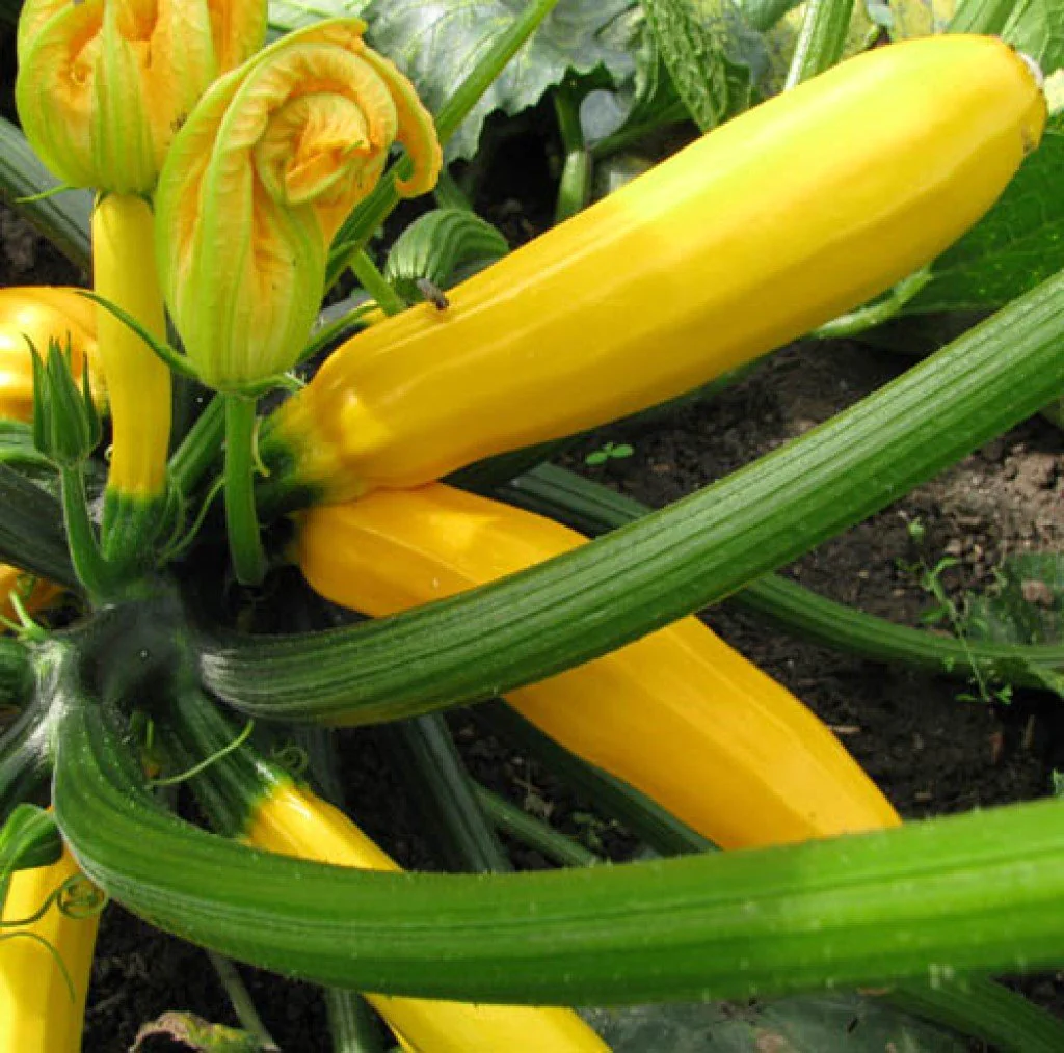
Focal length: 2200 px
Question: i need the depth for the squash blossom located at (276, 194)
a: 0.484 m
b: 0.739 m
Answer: a

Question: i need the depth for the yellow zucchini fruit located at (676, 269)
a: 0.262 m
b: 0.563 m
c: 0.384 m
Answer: b

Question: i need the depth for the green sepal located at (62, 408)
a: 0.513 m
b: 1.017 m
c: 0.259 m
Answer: a

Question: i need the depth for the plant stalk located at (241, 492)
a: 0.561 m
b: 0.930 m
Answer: a

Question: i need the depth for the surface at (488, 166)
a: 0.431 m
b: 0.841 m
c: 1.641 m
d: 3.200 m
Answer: b

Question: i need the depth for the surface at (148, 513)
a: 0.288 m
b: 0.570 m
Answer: b

